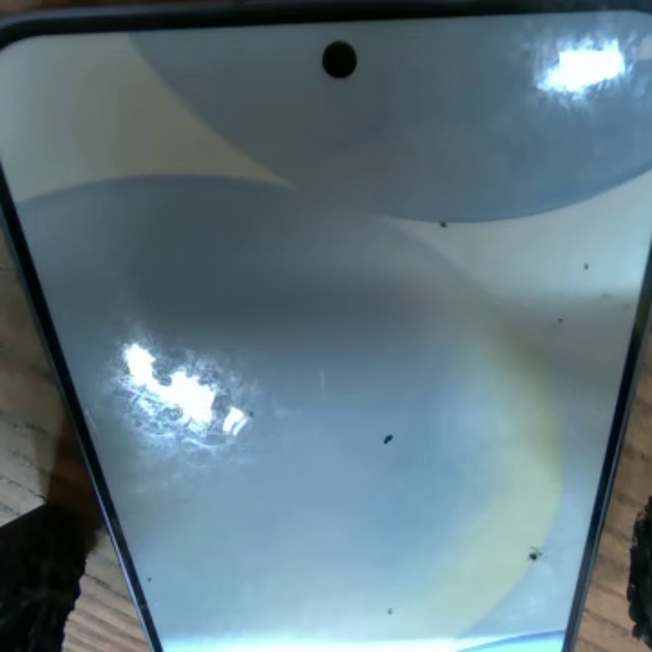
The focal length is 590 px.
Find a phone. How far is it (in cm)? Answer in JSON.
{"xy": [337, 196], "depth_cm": 6.4}
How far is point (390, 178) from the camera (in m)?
0.064
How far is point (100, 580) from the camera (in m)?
0.103
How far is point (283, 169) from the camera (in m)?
0.063
